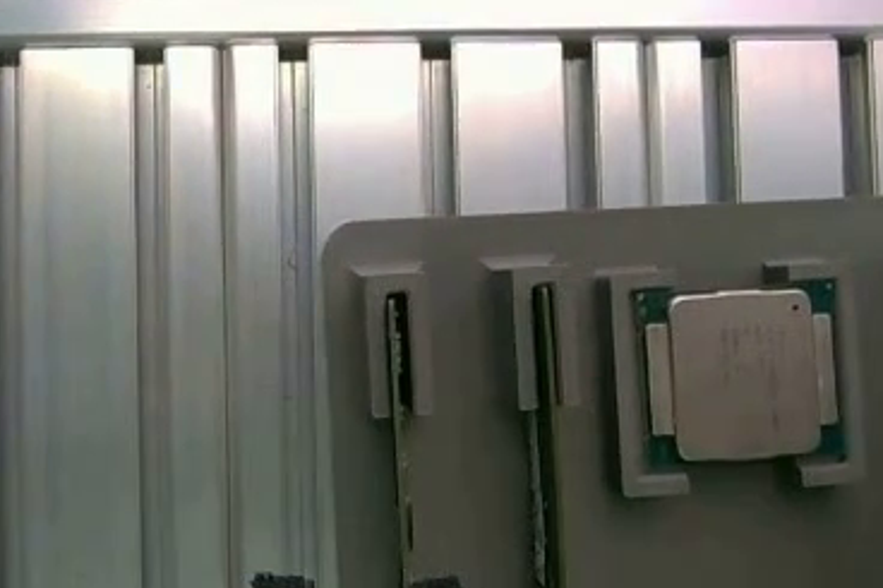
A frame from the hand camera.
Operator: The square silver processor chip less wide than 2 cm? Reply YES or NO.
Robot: NO
